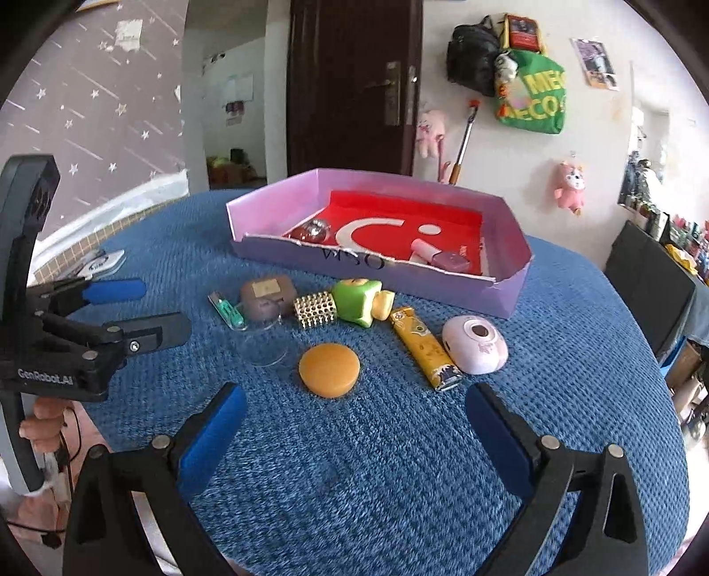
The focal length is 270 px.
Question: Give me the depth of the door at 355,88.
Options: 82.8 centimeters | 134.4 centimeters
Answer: 82.8 centimeters

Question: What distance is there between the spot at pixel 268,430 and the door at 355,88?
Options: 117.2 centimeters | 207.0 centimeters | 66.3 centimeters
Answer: 117.2 centimeters

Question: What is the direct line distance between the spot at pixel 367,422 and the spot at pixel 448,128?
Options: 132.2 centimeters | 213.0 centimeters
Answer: 132.2 centimeters

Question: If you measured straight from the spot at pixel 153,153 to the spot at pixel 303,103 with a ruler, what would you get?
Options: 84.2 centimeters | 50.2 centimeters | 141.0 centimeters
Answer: 84.2 centimeters

